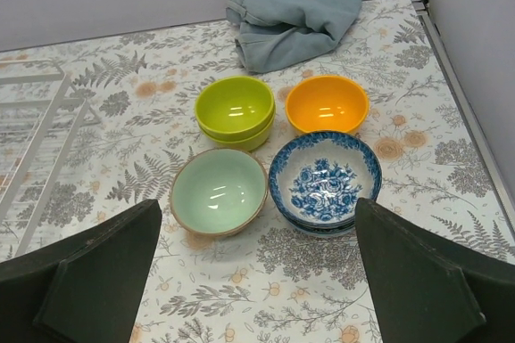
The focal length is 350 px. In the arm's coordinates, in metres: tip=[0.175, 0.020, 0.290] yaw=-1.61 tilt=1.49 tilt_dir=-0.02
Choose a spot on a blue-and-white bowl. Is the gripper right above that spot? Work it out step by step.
Blue-and-white bowl: at (324, 170)
Going straight down, the gripper lands at: (300, 327)
Error right in the picture ≈ 0.041 m
Error up in the picture ≈ 0.166 m
Picture right, in the arm's axes = (cos(yaw), sin(yaw)) = (cos(-1.61), sin(-1.61)) = (-0.039, -0.999)
Picture up, in the arm's axes = (-sin(yaw), cos(yaw)) = (0.999, -0.039)
Move = error right × picture right + error up × picture up = 0.041 × (-0.039, -0.999) + 0.166 × (0.999, -0.039) = (0.164, -0.047) m
Target = tip + move = (0.175, 0.020) + (0.164, -0.047) = (0.339, -0.027) m
Distance to move = √(0.164² + (-0.047)²) = 0.171 m
Lined up (within 0.02 m)? 0.171 ≥ 0.02, so no
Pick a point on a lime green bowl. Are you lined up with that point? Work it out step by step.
Lime green bowl: at (235, 108)
Going straight down, the gripper lands at: (300, 327)
Error right in the picture ≈ -0.078 m
Error up in the picture ≈ 0.295 m
Picture right, in the arm's axes = (cos(yaw), sin(yaw)) = (cos(-1.61), sin(-1.61)) = (-0.039, -0.999)
Picture up, in the arm's axes = (-sin(yaw), cos(yaw)) = (0.999, -0.039)
Move = error right × picture right + error up × picture up = -0.078 × (-0.039, -0.999) + 0.295 × (0.999, -0.039) = (0.298, 0.066) m
Target = tip + move = (0.175, 0.020) + (0.298, 0.066) = (0.473, 0.086) m
Distance to move = √(0.298² + 0.066²) = 0.305 m
Lined up (within 0.02 m)? 0.305 ≥ 0.02, so no
